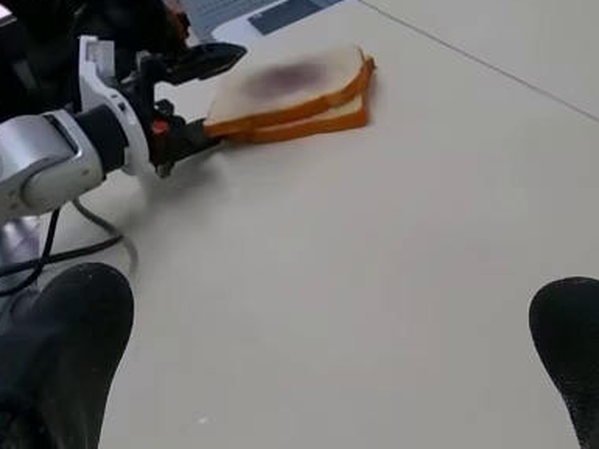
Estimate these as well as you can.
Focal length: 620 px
Operator: Compare the surface at (x=392, y=236) with the surface at (x=59, y=378): which one is closer to the camera?
Robot: the surface at (x=59, y=378)
Operator: Compare the surface at (x=143, y=87) with the surface at (x=588, y=295): which one is closer to the camera?
Robot: the surface at (x=588, y=295)
Operator: Compare the surface at (x=308, y=70) with the surface at (x=22, y=350): which one is closer to the camera?
Robot: the surface at (x=22, y=350)
Operator: What is the distance between the surface at (x=143, y=87) and the surface at (x=59, y=378), measured point to point? [meters]
Robot: 0.416 m
Operator: Tell me the distance from the viewpoint to the surface at (x=455, y=115). [meters]
Robot: 0.466 m
